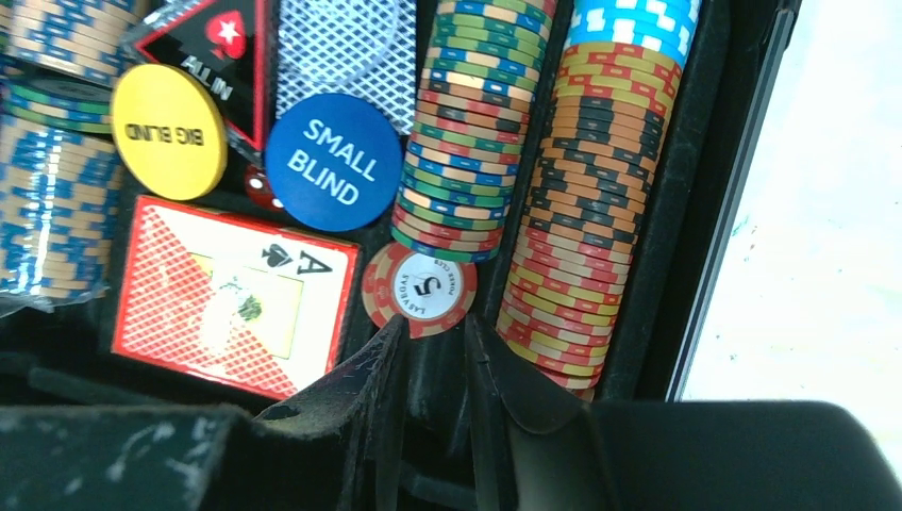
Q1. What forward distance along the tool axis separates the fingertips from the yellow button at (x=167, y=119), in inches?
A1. Along the gripper's pointing direction, the yellow button at (x=167, y=119) lies ahead of the fingertips by 2.4 inches.

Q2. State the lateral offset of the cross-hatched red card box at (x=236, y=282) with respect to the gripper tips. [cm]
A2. The side offset from the fingertips to the cross-hatched red card box at (x=236, y=282) works out to 7.8 centimetres to the left.

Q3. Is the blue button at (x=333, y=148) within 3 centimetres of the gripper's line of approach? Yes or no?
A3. No.

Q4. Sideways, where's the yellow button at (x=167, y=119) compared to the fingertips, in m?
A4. The TCP must translate sideways to align with the yellow button at (x=167, y=119), by 0.097 metres to the left.

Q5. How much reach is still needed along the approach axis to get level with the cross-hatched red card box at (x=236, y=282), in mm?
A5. The forward distance from the fingertips along the gripper's pointing direction to the cross-hatched red card box at (x=236, y=282) is 25 millimetres.

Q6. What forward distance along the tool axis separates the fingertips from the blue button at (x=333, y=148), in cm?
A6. The forward offset of the blue button at (x=333, y=148) from the gripper's fingertips along the gripper's axis is 5.4 centimetres.

